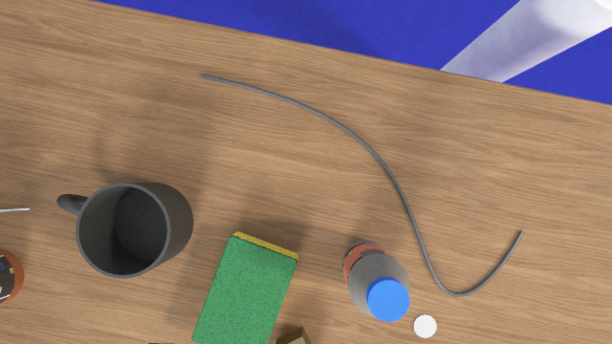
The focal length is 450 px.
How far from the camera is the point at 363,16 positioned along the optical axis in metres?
1.331

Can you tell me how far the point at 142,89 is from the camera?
47.7cm

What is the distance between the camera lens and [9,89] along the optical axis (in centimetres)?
47.9

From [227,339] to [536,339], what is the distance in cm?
31.5

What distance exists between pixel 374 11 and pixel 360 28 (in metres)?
0.062

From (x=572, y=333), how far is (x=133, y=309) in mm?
455

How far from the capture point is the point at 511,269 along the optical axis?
469mm

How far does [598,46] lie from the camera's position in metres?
1.320

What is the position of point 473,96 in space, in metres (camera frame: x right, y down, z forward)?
(0.175, -0.078, 0.472)

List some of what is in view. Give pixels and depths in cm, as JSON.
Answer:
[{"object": "coin", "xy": [425, 326], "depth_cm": 46.7}, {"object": "sponge", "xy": [246, 292], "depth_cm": 43.3}, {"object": "bottle", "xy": [376, 281], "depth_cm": 33.4}, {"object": "mug", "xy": [130, 226], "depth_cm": 47.1}]

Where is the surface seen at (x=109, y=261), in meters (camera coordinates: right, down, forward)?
(-0.183, 0.083, 0.423)

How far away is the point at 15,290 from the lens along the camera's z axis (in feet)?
1.530

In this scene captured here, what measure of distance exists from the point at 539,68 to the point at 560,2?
923 mm

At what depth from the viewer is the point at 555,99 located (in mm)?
471

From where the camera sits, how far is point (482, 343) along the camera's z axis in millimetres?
468
